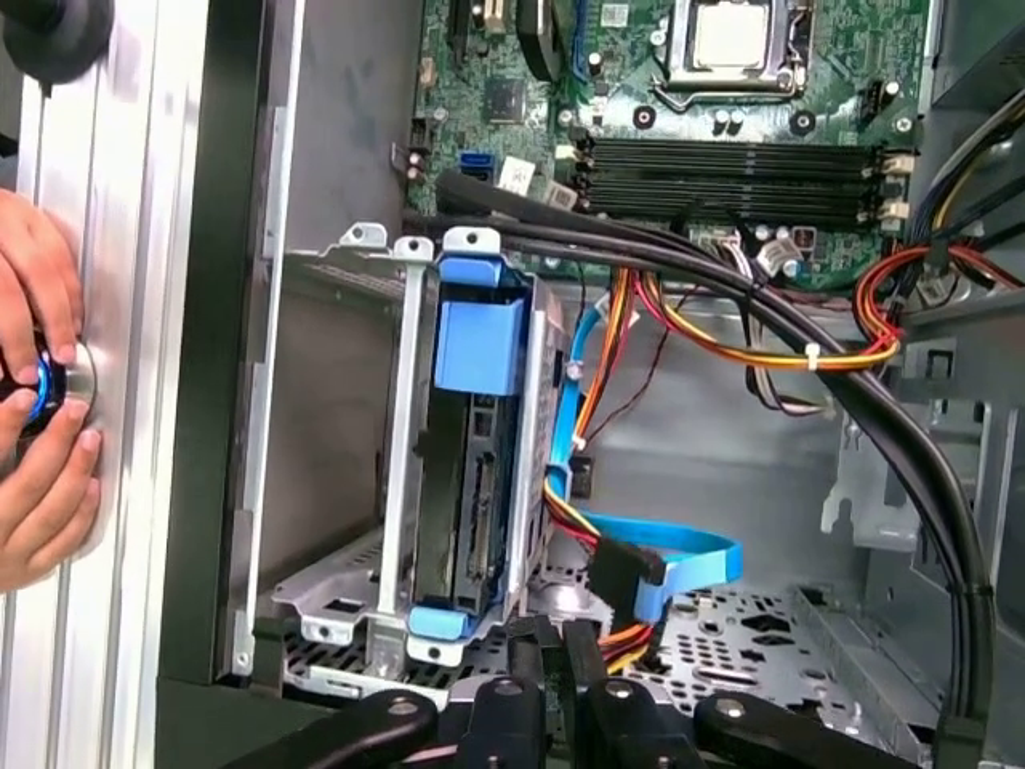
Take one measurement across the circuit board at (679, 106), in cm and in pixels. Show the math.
True span ≈ 24.7 cm
Edge pixels: (417, 106), (916, 106)
Span in the image = 916 - 417 = 499 px
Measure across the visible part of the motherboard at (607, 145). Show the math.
True span ≈ 24.6 cm
Edge pixels: (409, 145), (915, 145)
Span in the image = 915 - 409 = 506 px
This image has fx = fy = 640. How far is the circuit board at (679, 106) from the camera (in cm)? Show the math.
Distance from the camera = focal length * true span / span in the image = 640 * 24.7 / 499 = 31.7 cm
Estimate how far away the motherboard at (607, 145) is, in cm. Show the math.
Distance from the camera = focal length * true span / span in the image = 640 * 24.6 / 506 = 31.1 cm
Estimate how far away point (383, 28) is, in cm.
30.1
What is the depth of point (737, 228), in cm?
29.8
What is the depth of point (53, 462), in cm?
37.3
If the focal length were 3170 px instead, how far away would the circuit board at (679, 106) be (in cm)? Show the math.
Distance from the camera = focal length * true span / span in the image = 3170 * 24.7 / 499 = 156.9 cm
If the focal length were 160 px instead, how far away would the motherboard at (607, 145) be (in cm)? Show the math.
Distance from the camera = focal length * true span / span in the image = 160 * 24.6 / 506 = 7.8 cm
